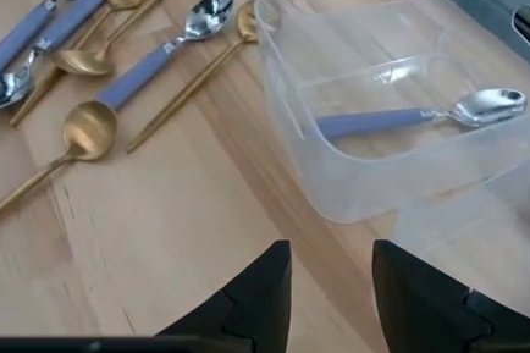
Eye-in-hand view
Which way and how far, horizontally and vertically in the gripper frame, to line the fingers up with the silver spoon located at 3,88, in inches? Left by 8.5 inches, up by 1.0 inches
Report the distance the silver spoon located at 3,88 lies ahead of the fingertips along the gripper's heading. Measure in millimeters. Roughly 179 millimeters
